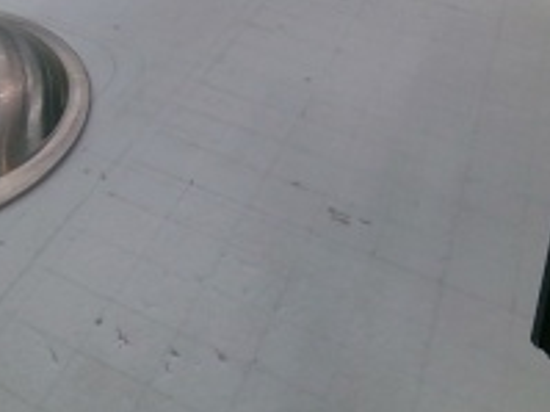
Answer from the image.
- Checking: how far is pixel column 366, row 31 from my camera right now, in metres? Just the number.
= 0.334
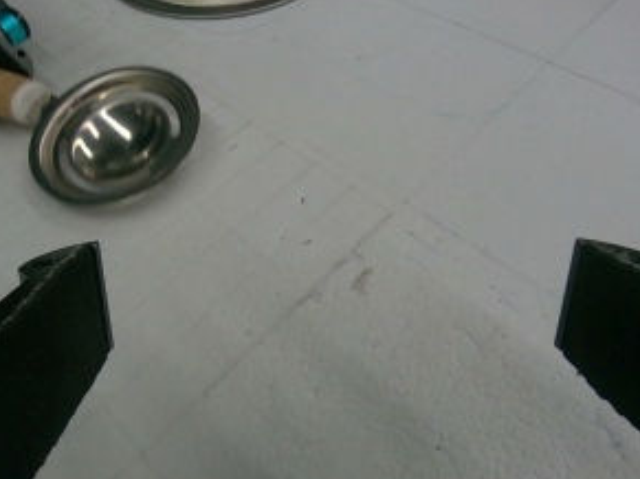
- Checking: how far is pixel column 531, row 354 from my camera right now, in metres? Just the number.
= 0.150
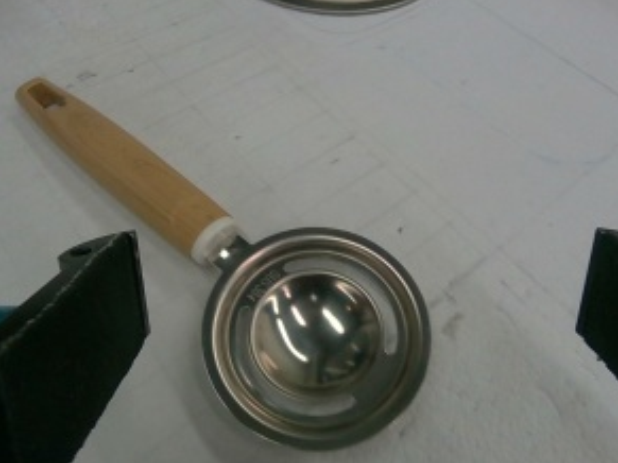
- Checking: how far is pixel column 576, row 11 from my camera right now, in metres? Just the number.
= 0.266
